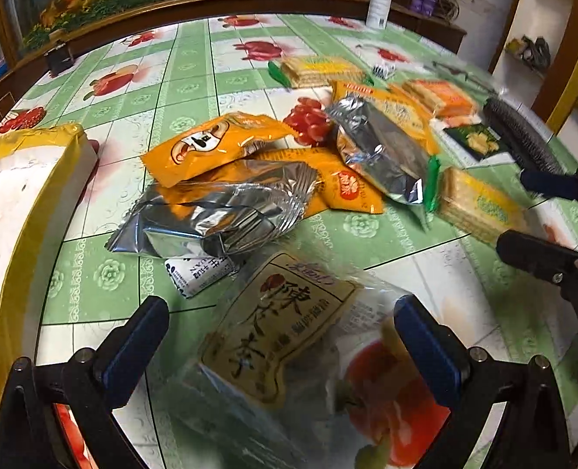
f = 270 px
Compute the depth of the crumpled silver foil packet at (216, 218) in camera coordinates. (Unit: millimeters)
Depth: 116 mm.
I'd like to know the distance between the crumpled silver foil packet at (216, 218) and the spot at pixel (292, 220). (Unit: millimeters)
35 mm or so.
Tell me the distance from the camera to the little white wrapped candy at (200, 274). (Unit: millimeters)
118 mm or so.
